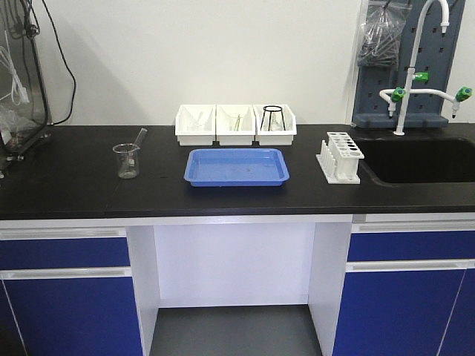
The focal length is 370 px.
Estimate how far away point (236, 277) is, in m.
1.596
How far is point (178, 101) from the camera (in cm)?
164.1
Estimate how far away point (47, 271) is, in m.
1.134
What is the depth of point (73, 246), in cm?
109.8
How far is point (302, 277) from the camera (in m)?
1.620
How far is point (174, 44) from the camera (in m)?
1.547
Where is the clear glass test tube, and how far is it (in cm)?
(132, 161), 121.0 cm
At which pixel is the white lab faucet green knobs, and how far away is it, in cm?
(413, 76), 145.5 cm
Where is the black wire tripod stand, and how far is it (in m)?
(270, 109), 1.588 m
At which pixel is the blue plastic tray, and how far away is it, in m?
(204, 167), 1.283 m
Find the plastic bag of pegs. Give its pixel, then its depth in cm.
(384, 22), 149.7 cm
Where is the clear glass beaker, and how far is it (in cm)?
(128, 166), 121.6 cm
